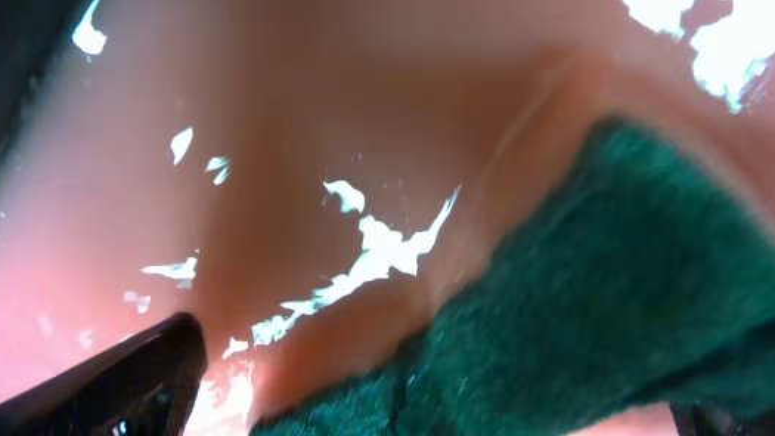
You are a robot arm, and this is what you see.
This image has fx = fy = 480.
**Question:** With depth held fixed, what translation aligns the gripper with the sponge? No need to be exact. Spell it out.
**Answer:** Thirty-seven millimetres to the right, fourteen millimetres up.

